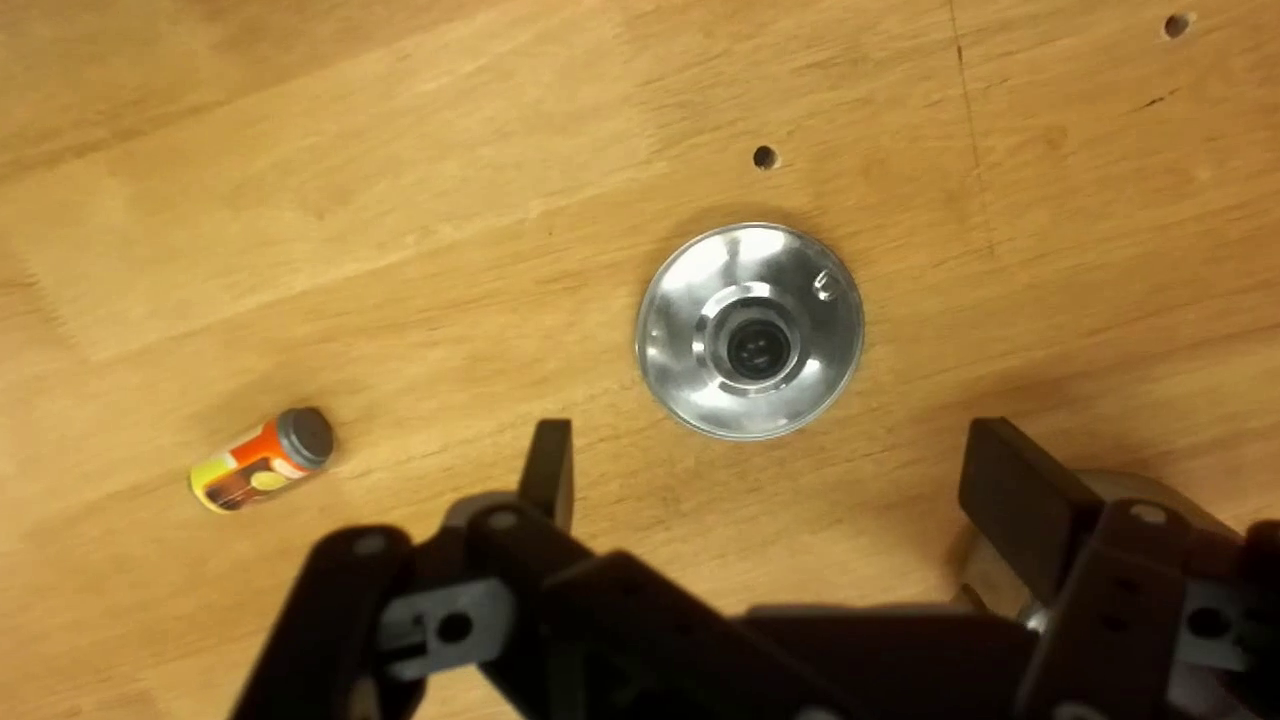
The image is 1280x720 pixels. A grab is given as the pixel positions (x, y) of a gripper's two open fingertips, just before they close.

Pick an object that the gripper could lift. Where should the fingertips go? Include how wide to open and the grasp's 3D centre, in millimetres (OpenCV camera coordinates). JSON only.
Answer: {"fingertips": [[236, 406], [307, 494]], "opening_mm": 50, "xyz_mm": [-166, 39, 330]}

